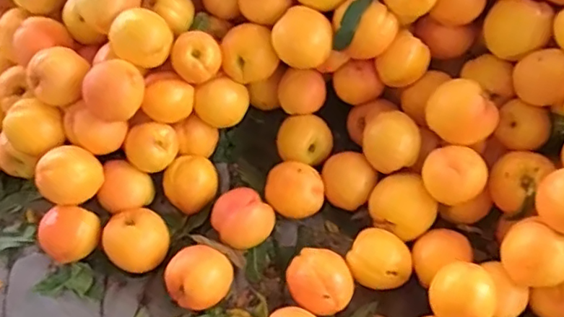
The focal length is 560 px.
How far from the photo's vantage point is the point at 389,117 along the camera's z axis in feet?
1.953

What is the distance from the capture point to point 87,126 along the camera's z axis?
594 mm

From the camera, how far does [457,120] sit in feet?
1.838

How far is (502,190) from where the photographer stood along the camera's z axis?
56.8 cm

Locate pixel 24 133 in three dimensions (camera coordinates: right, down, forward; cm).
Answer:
(-27.5, -2.6, 59.8)

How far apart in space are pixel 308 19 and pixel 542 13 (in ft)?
0.765

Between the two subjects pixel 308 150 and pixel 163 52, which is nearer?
pixel 163 52

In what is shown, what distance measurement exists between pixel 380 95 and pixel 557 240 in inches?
9.60

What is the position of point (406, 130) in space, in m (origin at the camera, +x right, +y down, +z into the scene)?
(0.131, -0.030, 0.593)

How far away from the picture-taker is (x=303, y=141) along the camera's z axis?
0.636 meters

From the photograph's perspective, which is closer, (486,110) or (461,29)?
(486,110)

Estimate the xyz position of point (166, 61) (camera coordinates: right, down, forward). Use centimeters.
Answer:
(-12.5, -10.5, 60.8)

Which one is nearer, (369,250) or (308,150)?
(369,250)

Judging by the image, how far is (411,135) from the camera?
59.3 centimetres

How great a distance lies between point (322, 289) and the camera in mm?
559

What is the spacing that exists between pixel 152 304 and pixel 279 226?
161 millimetres

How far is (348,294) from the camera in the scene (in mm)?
570

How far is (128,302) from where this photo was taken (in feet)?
1.964

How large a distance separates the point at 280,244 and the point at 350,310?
10.6cm

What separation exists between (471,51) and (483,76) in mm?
41

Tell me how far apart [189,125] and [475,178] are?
0.318m
